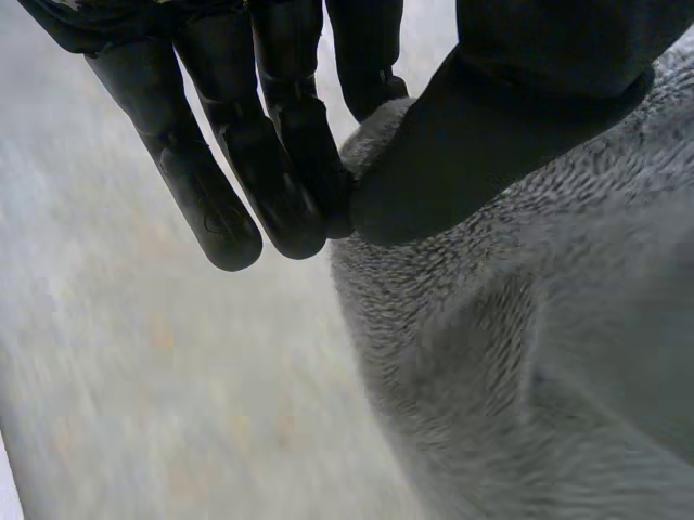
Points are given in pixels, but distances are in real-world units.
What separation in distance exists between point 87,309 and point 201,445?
26.0 centimetres

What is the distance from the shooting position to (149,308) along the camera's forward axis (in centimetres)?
61.3

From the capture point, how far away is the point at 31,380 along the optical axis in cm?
58.0

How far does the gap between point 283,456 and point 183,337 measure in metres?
0.21

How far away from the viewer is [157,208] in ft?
2.14

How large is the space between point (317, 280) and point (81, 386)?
1.169 feet

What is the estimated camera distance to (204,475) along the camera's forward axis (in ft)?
1.76

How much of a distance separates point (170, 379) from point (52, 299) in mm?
214

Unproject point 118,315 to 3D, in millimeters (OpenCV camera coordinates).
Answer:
(-330, 75, 609)

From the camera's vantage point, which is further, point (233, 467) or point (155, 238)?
point (155, 238)

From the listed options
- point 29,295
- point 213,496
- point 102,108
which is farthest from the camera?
point 102,108

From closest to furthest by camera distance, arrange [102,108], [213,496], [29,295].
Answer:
[213,496] < [29,295] < [102,108]

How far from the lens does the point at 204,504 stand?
1.742 ft

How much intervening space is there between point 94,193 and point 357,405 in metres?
0.51

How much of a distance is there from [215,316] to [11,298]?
30.1 centimetres

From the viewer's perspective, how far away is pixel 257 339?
59.3 centimetres

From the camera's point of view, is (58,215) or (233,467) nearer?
(233,467)

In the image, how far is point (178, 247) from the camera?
633 millimetres

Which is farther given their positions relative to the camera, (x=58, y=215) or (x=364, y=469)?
(x=58, y=215)

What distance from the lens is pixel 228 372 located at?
1.893ft

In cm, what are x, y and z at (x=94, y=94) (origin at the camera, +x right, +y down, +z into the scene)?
(-42.6, -28.5, 70.9)

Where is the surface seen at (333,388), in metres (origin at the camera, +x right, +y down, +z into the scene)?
(-0.020, 0.169, 0.577)

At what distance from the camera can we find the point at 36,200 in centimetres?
65.6
